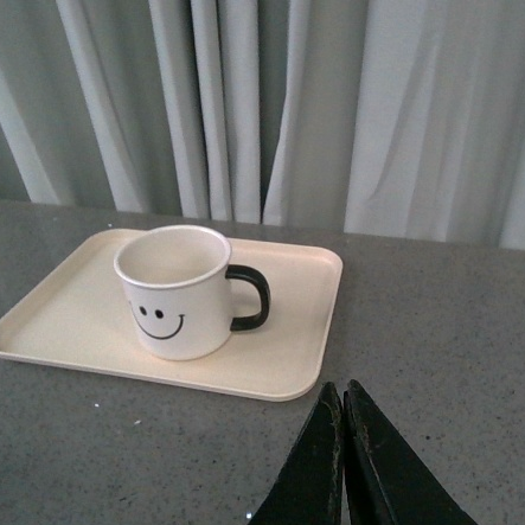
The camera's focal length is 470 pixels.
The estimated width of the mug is 4.0 in.
